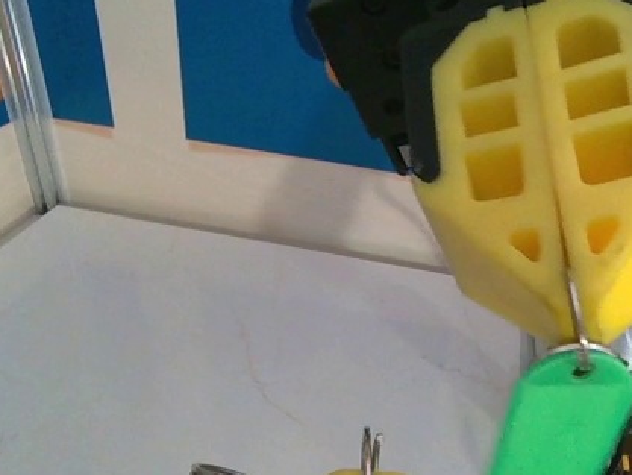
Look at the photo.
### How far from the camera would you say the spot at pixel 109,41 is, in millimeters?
834mm

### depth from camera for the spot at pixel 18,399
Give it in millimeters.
608mm

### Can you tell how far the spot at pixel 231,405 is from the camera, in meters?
0.608m

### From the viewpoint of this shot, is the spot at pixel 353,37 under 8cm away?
nope

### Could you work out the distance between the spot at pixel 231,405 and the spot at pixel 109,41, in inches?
20.6in

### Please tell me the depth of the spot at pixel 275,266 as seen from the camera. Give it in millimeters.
830mm

